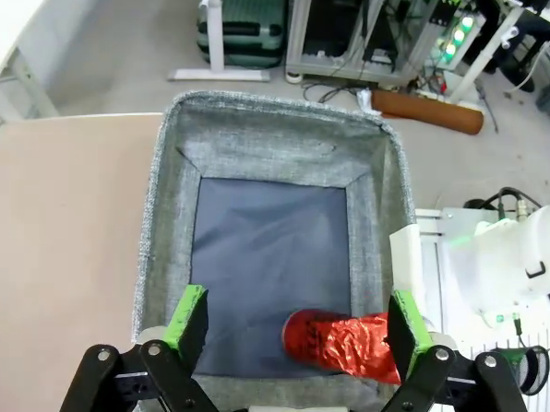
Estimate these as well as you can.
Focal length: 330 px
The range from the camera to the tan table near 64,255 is 12.3 inches.
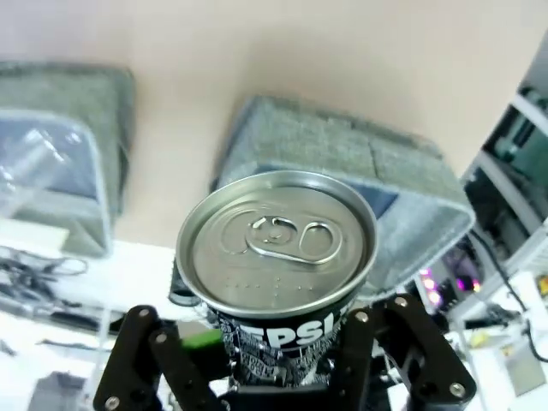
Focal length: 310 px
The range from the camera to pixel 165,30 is 9.3 inches.
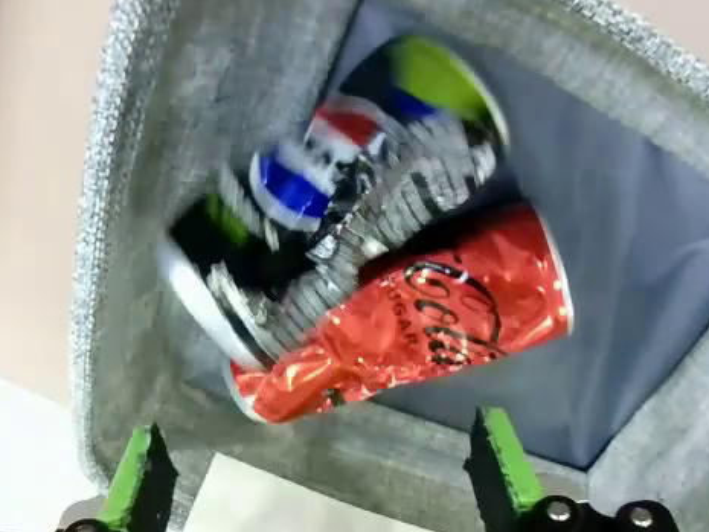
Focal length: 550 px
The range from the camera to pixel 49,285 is 9.4 inches.
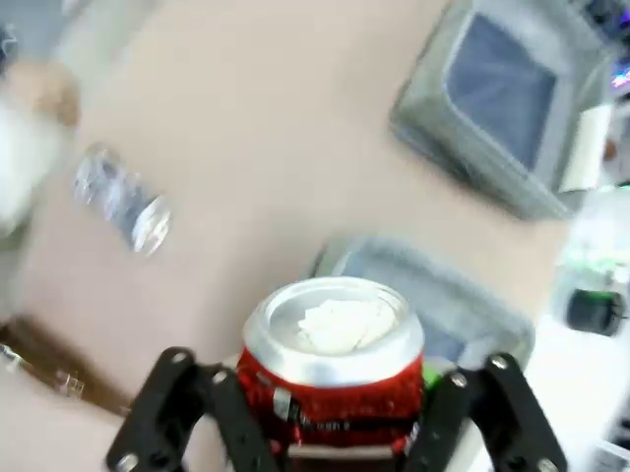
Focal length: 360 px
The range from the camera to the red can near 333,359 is 3.7 inches.
